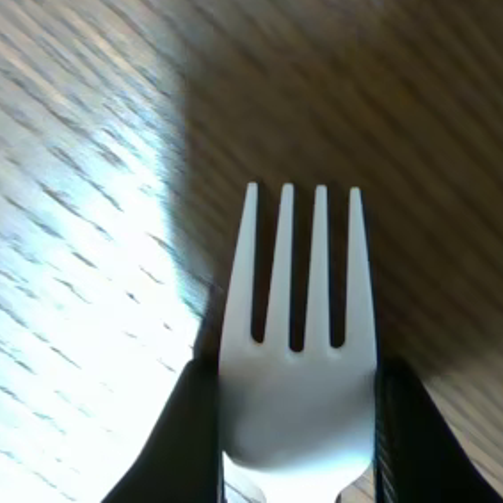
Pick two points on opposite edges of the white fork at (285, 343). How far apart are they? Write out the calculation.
Actual size ≈ 2.3 cm
Endpoints: (221, 342), (376, 345)
Size in the image = √((376 - 221)² + (345 - 342)²) = 155 px
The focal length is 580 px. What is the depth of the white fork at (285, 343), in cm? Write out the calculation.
Distance from the camera = focal length · actual size / size in the image = 580 · 2.3 / 155 = 8.6 cm
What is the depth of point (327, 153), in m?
0.088
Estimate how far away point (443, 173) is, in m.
0.089
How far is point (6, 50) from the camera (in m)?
0.083
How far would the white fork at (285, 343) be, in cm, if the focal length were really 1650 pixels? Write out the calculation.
Distance from the camera = focal length · actual size / size in the image = 1650 · 2.3 / 155 = 24.5 cm
